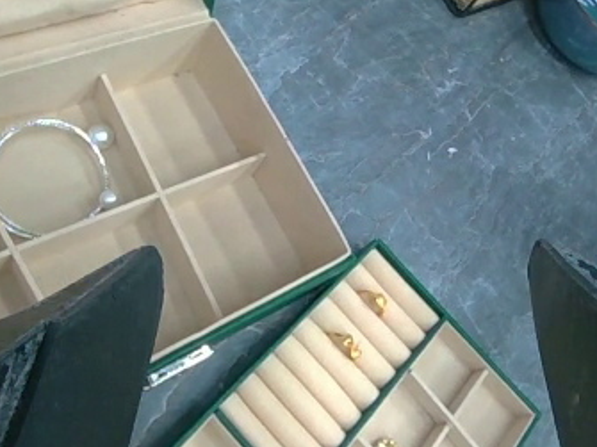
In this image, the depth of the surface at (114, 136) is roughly 41 centimetres.
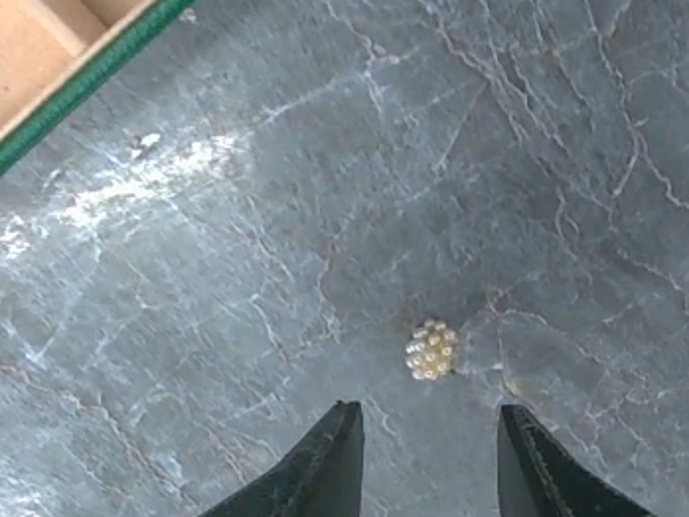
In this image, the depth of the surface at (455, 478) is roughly 20 centimetres.
